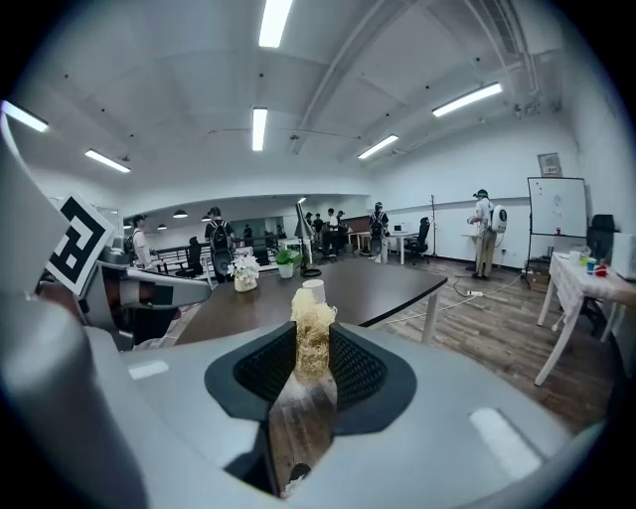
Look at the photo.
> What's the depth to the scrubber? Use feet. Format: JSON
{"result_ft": 0.3}
